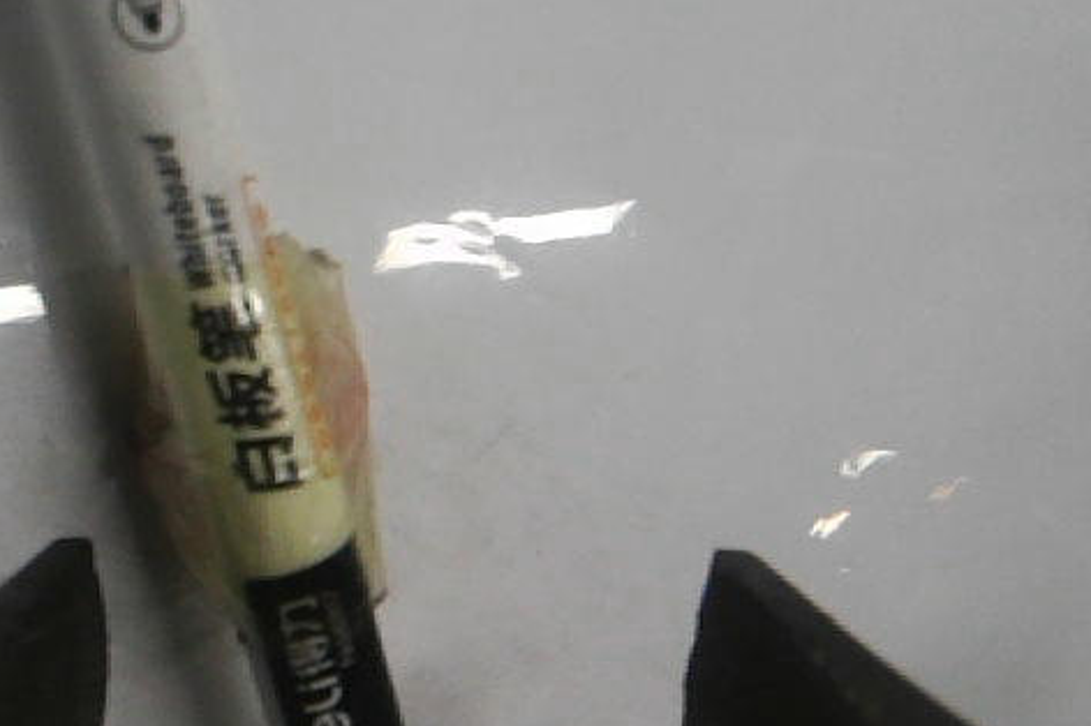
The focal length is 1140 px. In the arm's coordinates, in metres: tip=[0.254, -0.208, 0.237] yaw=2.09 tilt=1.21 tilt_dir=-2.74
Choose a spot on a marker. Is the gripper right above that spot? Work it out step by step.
Marker: at (223, 368)
Where the gripper would land: (383, 658)
Gap right in the picture ≈ -0.024 m
Gap up in the picture ≈ 0.012 m
Picture right, in the arm's axes = (cos(yaw), sin(yaw)) = (cos(2.09), sin(2.09)) = (-0.496, 0.868)
Picture up, in the arm's axes = (-sin(yaw), cos(yaw)) = (-0.868, -0.496)
Move = gap right · picture right + gap up · picture up = -0.024 · (-0.496, 0.868) + 0.012 · (-0.868, -0.496) = (0.001, -0.027) m
New position = tip + move = (0.254, -0.208) + (0.001, -0.027) = (0.255, -0.235) m
Distance to move = √(0.001² + (-0.027)²) = 0.027 m
Lined up (within 0.02 m)? 0.027 ≥ 0.02, so no
